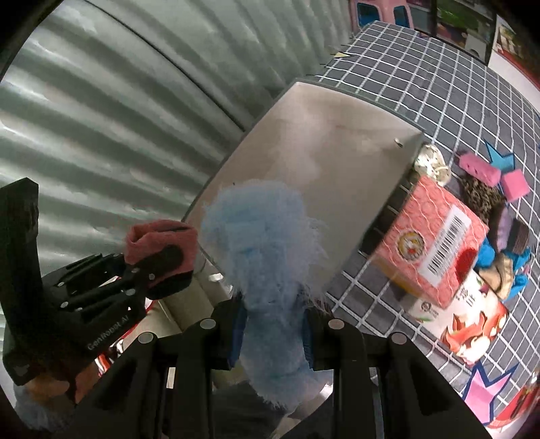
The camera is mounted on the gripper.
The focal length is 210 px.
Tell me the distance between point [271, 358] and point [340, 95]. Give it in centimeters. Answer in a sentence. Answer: Between point [271, 358] and point [340, 95], the distance is 30.5 cm.
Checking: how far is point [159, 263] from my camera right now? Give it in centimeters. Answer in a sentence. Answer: Along the camera's viewing axis, point [159, 263] is 14.1 cm out.
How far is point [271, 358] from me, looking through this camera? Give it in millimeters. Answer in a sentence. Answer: From where the picture was taken, point [271, 358] is about 96 mm away.
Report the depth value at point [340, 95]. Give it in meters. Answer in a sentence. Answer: Point [340, 95] appears at a camera distance of 0.234 m.
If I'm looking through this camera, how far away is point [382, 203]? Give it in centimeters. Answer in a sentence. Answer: The distance between the lens and point [382, 203] is 19.1 cm.
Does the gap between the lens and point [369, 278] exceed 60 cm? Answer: Nope
